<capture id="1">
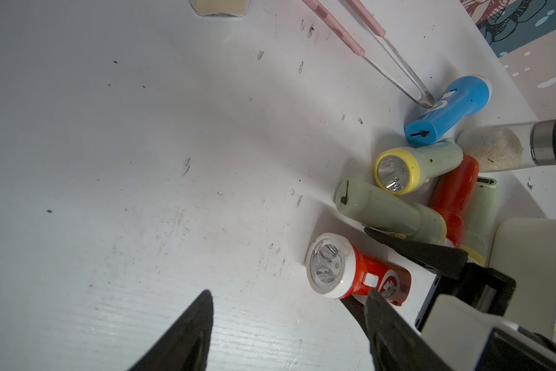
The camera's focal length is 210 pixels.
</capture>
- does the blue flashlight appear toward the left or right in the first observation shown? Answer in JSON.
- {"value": "right"}
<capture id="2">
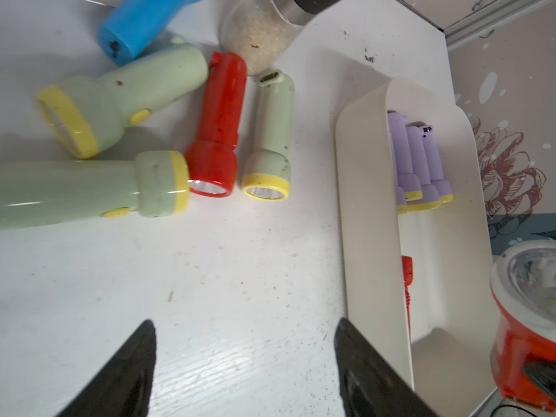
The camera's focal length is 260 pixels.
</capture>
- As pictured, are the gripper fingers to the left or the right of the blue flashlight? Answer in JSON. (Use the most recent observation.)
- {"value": "right"}
